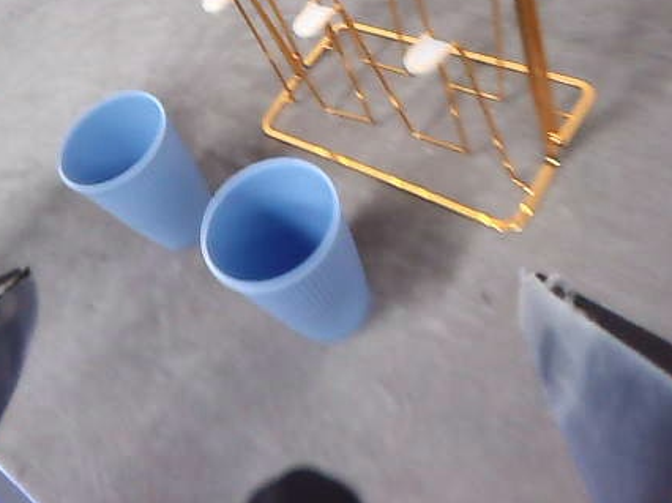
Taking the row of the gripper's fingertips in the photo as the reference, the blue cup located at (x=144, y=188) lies above it.
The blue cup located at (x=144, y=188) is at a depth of 19 inches.
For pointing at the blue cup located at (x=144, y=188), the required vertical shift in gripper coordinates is down.
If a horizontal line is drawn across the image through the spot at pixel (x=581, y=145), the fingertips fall below it.
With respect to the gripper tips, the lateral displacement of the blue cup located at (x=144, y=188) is 4 inches to the left.
